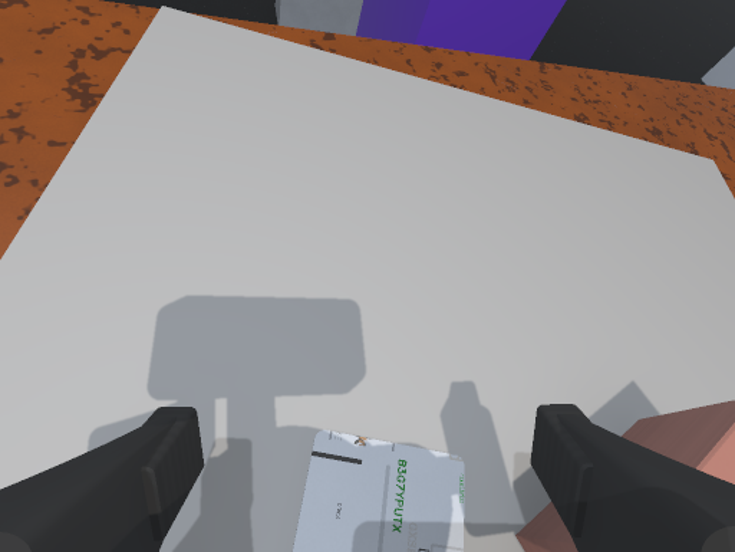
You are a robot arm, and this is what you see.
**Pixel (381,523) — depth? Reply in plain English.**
Roughly 12 cm.

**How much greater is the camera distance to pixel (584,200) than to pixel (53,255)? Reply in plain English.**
Just about 9 cm.

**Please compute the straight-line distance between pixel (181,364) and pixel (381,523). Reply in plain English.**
Approximately 8 cm.

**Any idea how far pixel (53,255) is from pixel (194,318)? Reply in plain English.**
approx 5 cm

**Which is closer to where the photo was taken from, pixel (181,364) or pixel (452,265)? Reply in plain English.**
Pixel (181,364) is nearer the lens.

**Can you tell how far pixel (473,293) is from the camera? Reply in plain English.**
18 cm from the camera.

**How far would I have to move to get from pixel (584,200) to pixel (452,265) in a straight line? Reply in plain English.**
Best guess: 11 cm.

